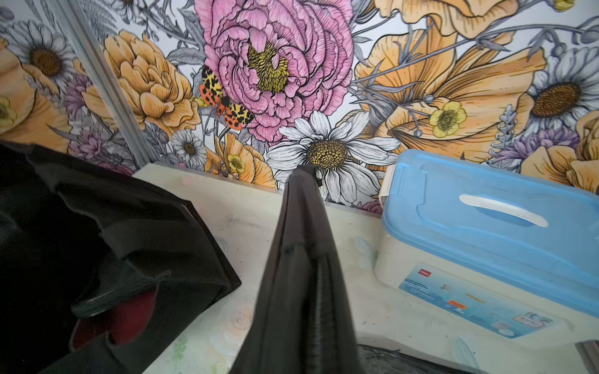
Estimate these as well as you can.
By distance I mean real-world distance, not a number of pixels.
(1) Estimate the distance that separates point (367, 144) and point (430, 118). Round it. Answer in a sentence.
Solution: Going straight from point (367, 144) to point (430, 118) covers 13 cm.
(2) Distance of point (227, 160) from the lens? Round it. Answer in a sentence.
Solution: Seen from the camera, point (227, 160) lies at a depth of 67 cm.
(3) How far from point (469, 85) is point (213, 215)? Round it. Answer in a sentence.
Solution: Between point (213, 215) and point (469, 85), the distance is 60 cm.
(4) Determine whether point (284, 76) is positioned at a distance of less than 20 cm from the camera. Answer yes or no.
Solution: No
(5) Is it the case that point (430, 118) lies farther from the camera than point (420, 255)? Answer yes or no.
Solution: Yes
(6) I need the actual distance from point (227, 160) to point (420, 255), not the on-screen one. Round it. Answer in a sentence.
Solution: The segment joining point (227, 160) and point (420, 255) has a length of 57 cm.
